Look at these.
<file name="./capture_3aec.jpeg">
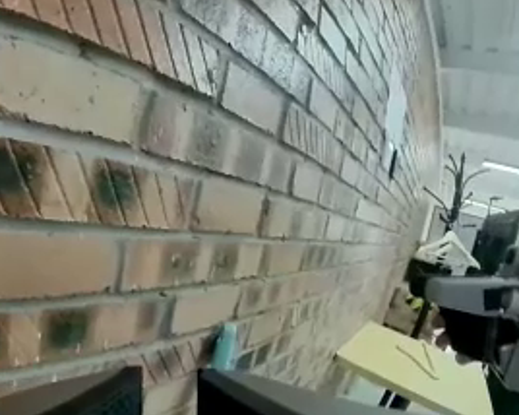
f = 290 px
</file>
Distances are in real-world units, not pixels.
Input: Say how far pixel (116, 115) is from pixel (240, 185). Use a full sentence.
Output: The vector from pixel (116, 115) to pixel (240, 185) has a length of 6.6 inches.
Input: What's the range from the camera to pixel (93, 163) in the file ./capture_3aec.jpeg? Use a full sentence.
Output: Looking through the camera, pixel (93, 163) in the file ./capture_3aec.jpeg is about 7.1 inches away.
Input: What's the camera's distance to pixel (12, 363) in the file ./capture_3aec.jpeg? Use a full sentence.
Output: Pixel (12, 363) in the file ./capture_3aec.jpeg lies at roughly 5.7 inches from the camera.
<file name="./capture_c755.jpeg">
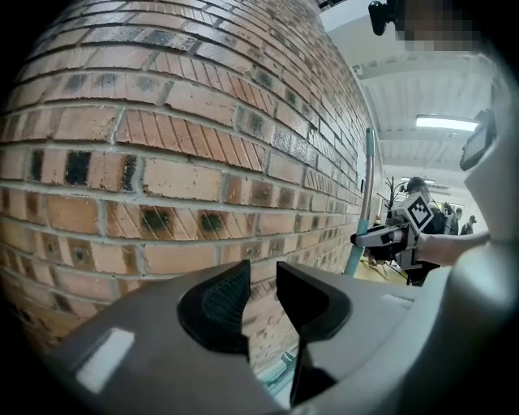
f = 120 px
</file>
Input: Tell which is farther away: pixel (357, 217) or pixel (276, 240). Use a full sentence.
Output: In terms of distance to the camera, between pixel (357, 217) and pixel (276, 240) the larger belongs to pixel (357, 217).
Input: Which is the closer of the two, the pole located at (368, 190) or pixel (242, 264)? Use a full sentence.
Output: Weighing the pole located at (368, 190) against pixel (242, 264) for camera distance, the nearer is pixel (242, 264).
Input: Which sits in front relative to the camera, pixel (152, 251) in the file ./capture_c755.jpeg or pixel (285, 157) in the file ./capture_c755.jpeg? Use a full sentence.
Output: Of pixel (152, 251) in the file ./capture_c755.jpeg and pixel (285, 157) in the file ./capture_c755.jpeg, the one in front from the camera's view is pixel (152, 251) in the file ./capture_c755.jpeg.
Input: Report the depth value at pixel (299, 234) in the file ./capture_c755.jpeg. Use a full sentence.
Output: The camera is separated from pixel (299, 234) in the file ./capture_c755.jpeg by 13.1 inches.
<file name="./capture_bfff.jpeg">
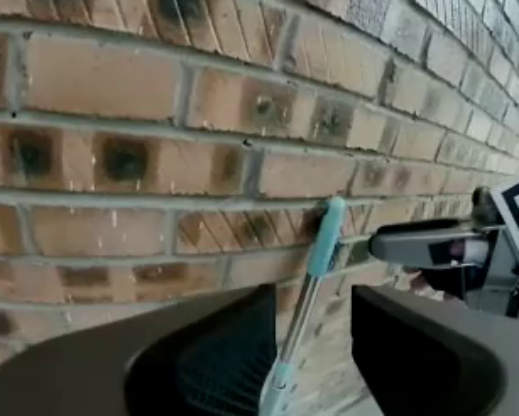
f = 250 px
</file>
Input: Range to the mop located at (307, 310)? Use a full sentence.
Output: The mop located at (307, 310) lies at roughly 13.5 inches from the camera.
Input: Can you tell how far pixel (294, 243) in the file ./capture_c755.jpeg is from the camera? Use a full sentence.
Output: The depth at pixel (294, 243) in the file ./capture_c755.jpeg is 12.7 inches.
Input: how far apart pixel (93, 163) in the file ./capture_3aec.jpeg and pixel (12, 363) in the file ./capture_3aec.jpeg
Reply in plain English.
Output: Straight-line distance, pixel (93, 163) in the file ./capture_3aec.jpeg to pixel (12, 363) in the file ./capture_3aec.jpeg: 6.6 inches.
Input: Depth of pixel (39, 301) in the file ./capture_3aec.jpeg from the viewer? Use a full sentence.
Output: Pixel (39, 301) in the file ./capture_3aec.jpeg lies at roughly 6.3 inches from the camera.
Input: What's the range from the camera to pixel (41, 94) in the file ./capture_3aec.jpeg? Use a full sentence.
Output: By my estimate, pixel (41, 94) in the file ./capture_3aec.jpeg is 5.6 inches from the camera.
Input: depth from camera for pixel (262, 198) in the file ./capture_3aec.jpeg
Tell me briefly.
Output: Pixel (262, 198) in the file ./capture_3aec.jpeg sits 14.7 inches from the camera.
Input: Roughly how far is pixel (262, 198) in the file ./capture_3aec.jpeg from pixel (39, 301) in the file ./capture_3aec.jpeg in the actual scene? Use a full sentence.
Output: Going straight from pixel (262, 198) in the file ./capture_3aec.jpeg to pixel (39, 301) in the file ./capture_3aec.jpeg covers 10.9 inches.
